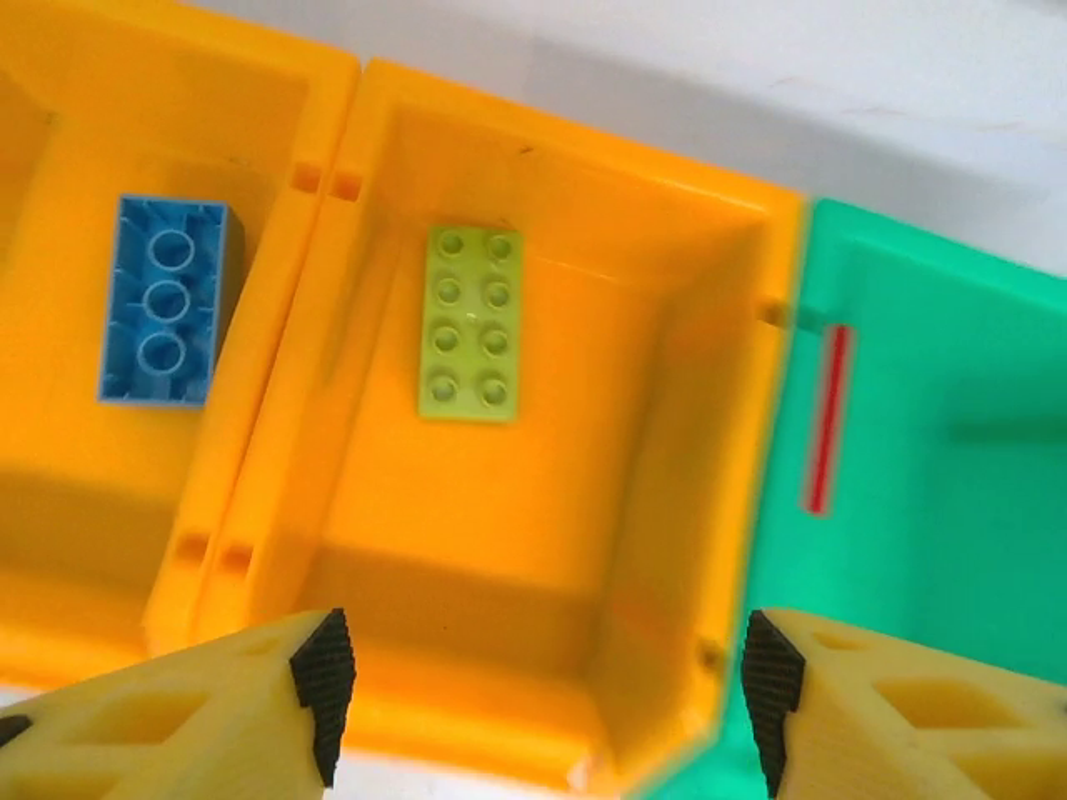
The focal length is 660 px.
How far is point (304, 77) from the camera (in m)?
0.16
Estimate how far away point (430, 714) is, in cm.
17.8
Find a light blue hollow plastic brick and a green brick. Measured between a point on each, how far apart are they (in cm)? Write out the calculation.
Light blue hollow plastic brick: pixel (175, 265), depth: about 20.2 cm
Green brick: pixel (472, 299), depth: about 21.2 cm
Offset across the image: about 9.2 cm
Depth offset = 21.2 - 20.2 = 1.0 cm
Straight-line distance = sqrt(offset across the image^2 + depth offset^2) = sqrt(9.2^2 + 1.0^2) = 9.3 cm
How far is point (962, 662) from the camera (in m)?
0.07
